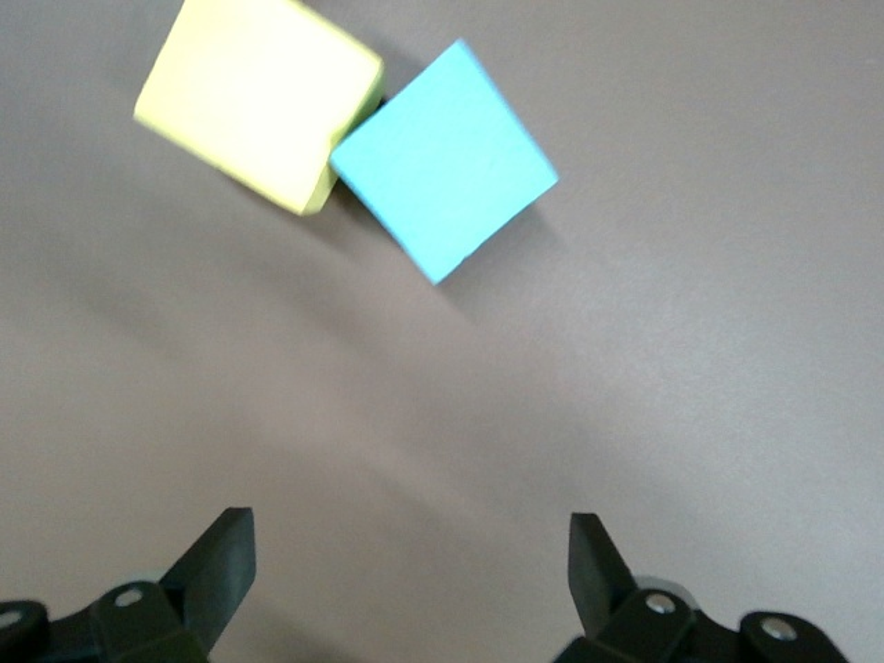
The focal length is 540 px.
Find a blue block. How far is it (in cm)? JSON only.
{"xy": [444, 165], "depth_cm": 18.7}
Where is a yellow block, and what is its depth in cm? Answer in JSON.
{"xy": [256, 86], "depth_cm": 17.7}
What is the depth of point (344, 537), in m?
0.29
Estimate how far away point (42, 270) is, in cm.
24.2
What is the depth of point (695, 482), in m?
0.30
